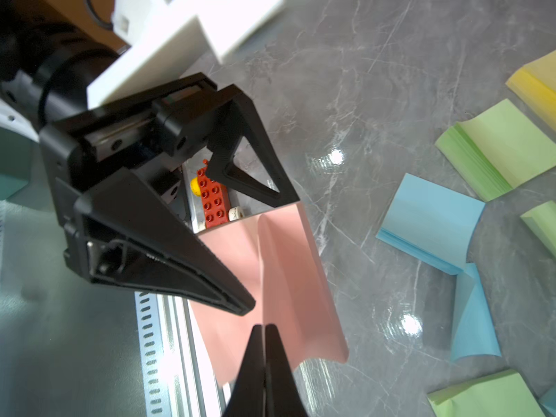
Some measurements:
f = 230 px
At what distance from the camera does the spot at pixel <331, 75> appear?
331 millimeters.
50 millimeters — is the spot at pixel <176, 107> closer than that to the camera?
No.
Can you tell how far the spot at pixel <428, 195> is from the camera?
261 millimeters.
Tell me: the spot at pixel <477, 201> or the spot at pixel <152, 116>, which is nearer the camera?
The spot at pixel <152, 116>.
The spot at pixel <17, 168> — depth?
465 millimeters.
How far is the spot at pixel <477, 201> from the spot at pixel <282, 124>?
240 millimeters.
